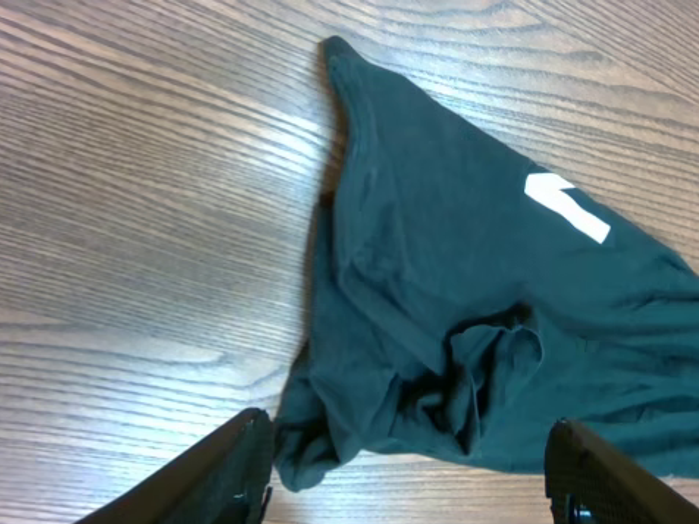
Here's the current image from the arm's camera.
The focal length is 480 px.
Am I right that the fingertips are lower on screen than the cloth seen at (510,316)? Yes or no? yes
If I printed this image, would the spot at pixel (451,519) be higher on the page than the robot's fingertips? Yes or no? no
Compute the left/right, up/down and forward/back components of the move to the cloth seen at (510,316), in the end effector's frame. 7.5 centimeters right, then 12.4 centimeters down, then 24.2 centimeters forward
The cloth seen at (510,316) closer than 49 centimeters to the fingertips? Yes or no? yes
